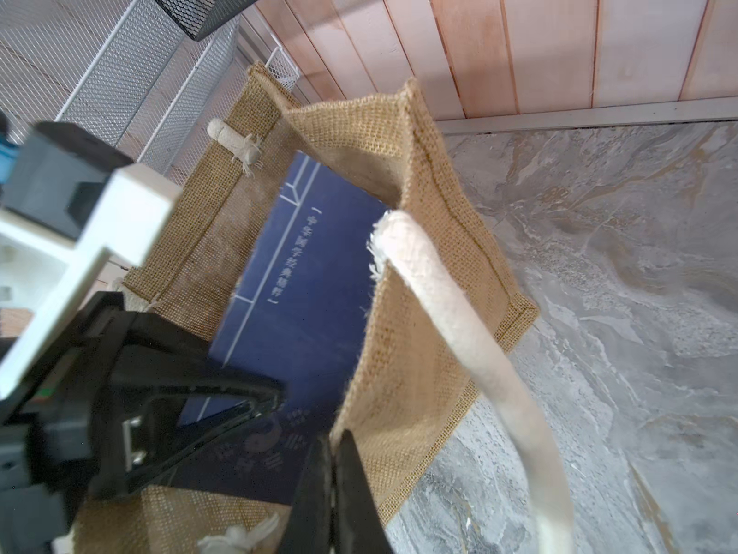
The point at x=74, y=291 has a depth from the camera of 97 millimeters.
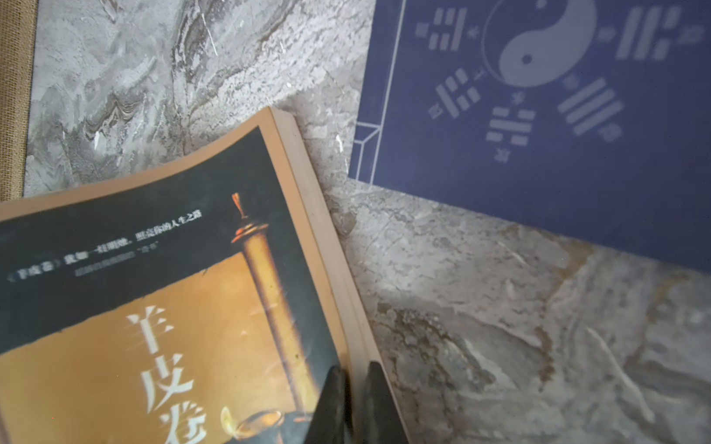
The point at x=275, y=309 has a depth from the camera of 111 millimeters.
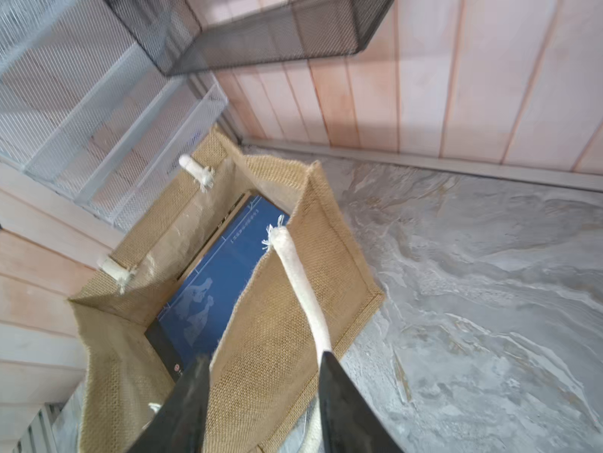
The point at x=303, y=205 has a depth from the camera of 182 millimeters.
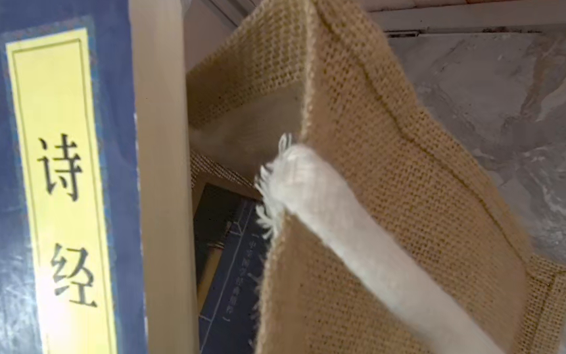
The point at x=150, y=281 has a depth from the camera of 104 millimeters.
